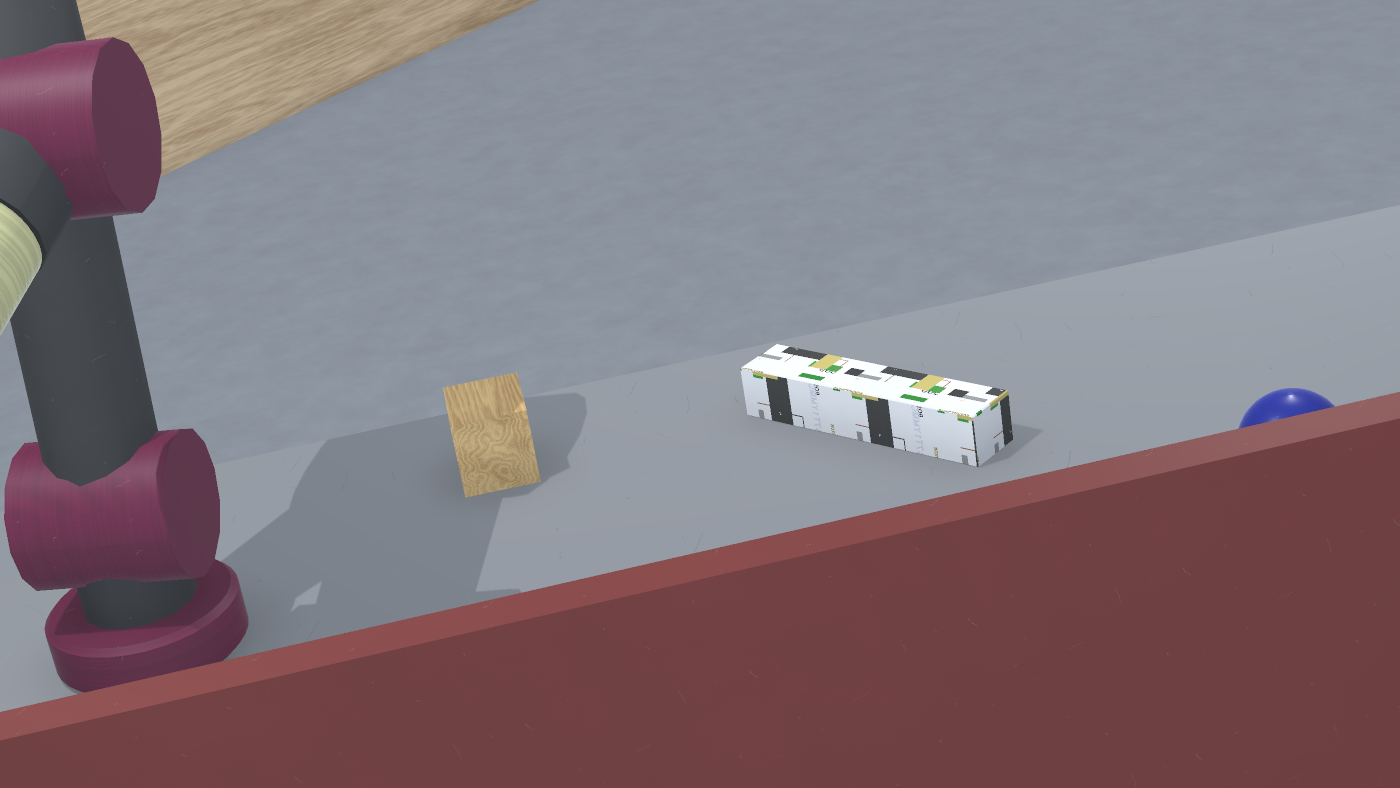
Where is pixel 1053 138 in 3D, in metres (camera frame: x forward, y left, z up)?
(4.097, -0.612, 0.442)

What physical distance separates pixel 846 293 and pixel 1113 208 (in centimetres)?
48.0

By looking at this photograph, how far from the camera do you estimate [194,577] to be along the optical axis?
1.426 meters

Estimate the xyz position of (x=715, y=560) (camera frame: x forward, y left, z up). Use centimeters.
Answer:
(86.8, -0.6, -6.1)

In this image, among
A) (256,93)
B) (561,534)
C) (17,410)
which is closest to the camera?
(561,534)

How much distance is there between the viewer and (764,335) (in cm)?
352.8

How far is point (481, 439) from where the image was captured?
1.590m

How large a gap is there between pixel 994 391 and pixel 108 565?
57.1cm

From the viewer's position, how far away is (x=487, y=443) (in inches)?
62.68

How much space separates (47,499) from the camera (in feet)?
4.598

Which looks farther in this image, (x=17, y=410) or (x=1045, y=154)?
(x=1045, y=154)

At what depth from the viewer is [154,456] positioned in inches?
55.18

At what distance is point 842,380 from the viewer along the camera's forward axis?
1.596 metres

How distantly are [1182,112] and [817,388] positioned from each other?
267.6 centimetres

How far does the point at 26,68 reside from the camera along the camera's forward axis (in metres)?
1.214

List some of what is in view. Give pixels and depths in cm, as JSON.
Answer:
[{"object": "block", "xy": [491, 434], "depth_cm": 159.0}]

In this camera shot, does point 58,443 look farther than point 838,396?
No

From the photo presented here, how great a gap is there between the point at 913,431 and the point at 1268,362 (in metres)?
0.256
